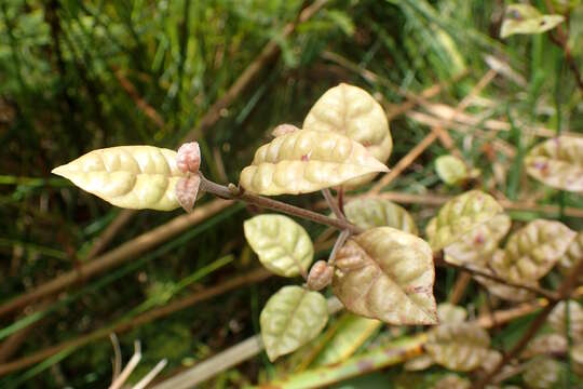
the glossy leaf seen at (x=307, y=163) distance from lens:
14.7 centimetres
